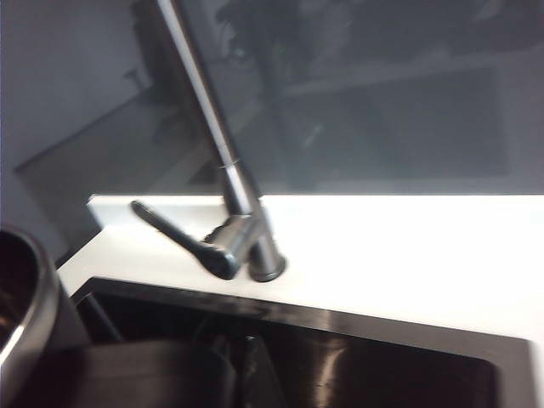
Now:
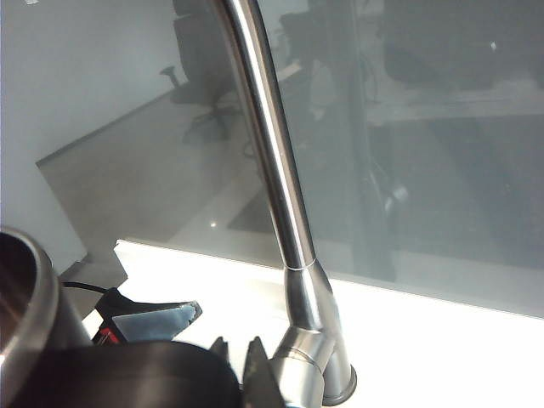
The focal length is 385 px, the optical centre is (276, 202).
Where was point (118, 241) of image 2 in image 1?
[92, 196]
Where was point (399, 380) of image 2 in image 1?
[318, 259]
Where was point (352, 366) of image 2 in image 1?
[284, 256]
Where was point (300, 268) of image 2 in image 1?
[227, 164]
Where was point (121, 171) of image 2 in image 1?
[88, 128]
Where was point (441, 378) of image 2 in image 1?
[348, 253]
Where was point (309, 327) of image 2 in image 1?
[240, 212]
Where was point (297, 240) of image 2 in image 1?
[222, 142]
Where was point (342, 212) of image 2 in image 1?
[265, 134]
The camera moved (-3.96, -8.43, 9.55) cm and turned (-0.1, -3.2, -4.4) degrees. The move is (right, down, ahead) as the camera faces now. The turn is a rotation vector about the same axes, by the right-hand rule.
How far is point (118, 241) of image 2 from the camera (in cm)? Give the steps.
Match in image 1: (92, 196)
Lens distortion: small
With the camera's turn undone = (92, 196) rotated by (0.1, 3.2, 4.4) degrees = (119, 183)
Shift in y = 183 − 241 = -58 px
Pixels from centre = 183 − 202 = -19 px
Depth = (focal length × move down − pixels from centre × move ahead) ÷ shift = (385 × (-8.43) − (-19) × 9.55) ÷ (-58) = (-3245.55 − (-181.45)) ÷ (-58) = -3064.1 ÷ (-58) = 52.8 cm
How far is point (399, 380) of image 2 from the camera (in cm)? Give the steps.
Match in image 1: (318, 259)
Lens distortion: small
With the camera's turn undone = (318, 259) rotated by (0.1, 3.2, 4.4) degrees = (335, 263)
Shift in y = 263 − 380 = -117 px
Pixels from centre = 263 − 202 = 61 px
Depth = (focal length × move down − pixels from centre × move ahead) ÷ shift = (385 × (-8.43) − 61 × 9.55) ÷ (-117) = (-3245.55 − 582.55) ÷ (-117) = -3828.1 ÷ (-117) = 32.7 cm
